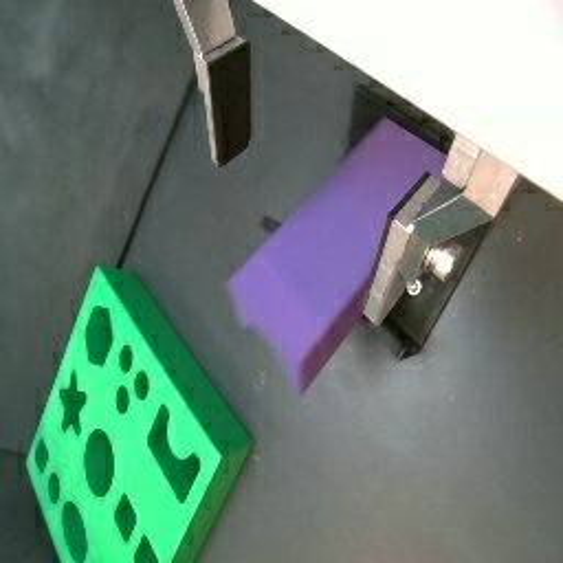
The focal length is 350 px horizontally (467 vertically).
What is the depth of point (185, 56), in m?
0.388
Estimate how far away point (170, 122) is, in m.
0.404
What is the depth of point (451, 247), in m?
0.247
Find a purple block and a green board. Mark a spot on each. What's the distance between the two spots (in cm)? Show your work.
Purple block: at (306, 289), depth: about 19.4 cm
Green board: at (135, 454), depth: about 33.7 cm
Offset across the image: about 19.9 cm
Depth offset = 33.7 - 19.4 = 14.3 cm
Straight-line distance = sqrt(offset across the image^2 + depth offset^2) = sqrt(19.9^2 + 14.3^2) = 24.5 cm
